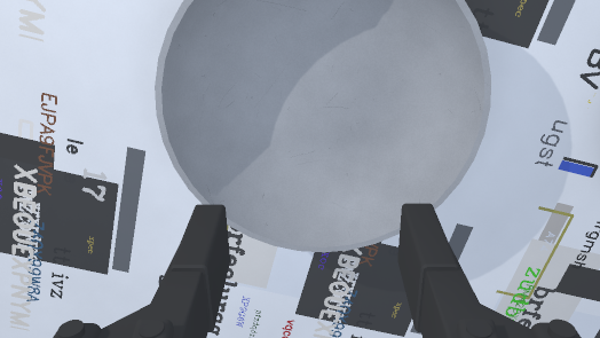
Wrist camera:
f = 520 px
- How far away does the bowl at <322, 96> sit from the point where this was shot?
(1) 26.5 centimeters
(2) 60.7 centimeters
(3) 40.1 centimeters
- (1) 26.5 centimeters
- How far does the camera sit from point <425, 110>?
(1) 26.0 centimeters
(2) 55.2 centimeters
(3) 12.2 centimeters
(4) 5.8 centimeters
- (1) 26.0 centimeters
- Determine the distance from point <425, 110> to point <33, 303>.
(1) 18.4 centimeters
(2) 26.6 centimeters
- (2) 26.6 centimeters
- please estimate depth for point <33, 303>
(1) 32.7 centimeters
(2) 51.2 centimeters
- (1) 32.7 centimeters
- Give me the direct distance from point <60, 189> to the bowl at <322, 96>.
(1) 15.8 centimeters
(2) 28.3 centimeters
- (1) 15.8 centimeters
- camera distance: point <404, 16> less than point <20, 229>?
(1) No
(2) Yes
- (2) Yes
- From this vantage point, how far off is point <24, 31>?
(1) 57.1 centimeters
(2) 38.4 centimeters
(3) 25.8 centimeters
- (3) 25.8 centimeters
